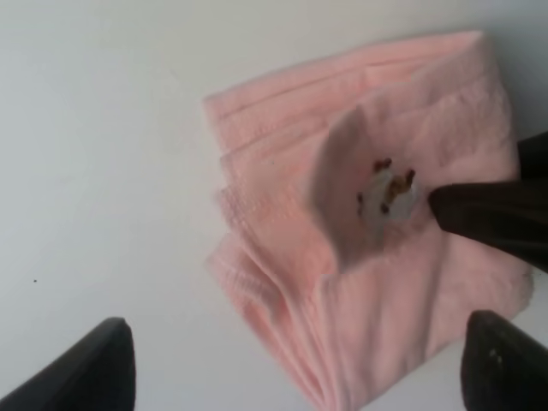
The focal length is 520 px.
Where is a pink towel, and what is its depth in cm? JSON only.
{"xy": [342, 256], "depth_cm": 21.5}
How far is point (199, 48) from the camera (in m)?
0.228
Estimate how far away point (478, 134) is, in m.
0.207
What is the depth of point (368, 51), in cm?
22.6
